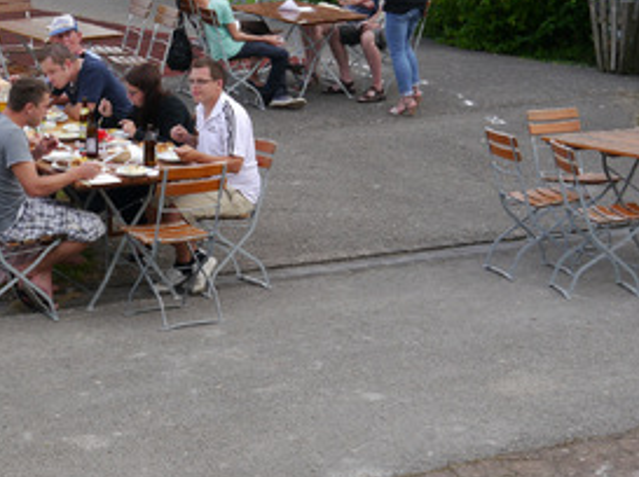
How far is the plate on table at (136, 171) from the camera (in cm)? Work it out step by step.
Endpoints: (114, 171), (158, 171)
True span ~ 26.8 cm
Apparent span = 158 - 114 = 44 px
Focal length ~ 1440 px
Depth = focal length * true span / apparent span = 1440 * 26.8 / 44 = 877.1 cm
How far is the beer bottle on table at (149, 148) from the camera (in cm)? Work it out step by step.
Endpoints: (150, 125), (149, 167)
True span ~ 26.0 cm
Apparent span = sqrt((150 - 149)**2 + (167 - 125)**2) = 42 px
Depth = focal length * true span / apparent span = 1440 * 26.0 / 42 = 891.4 cm
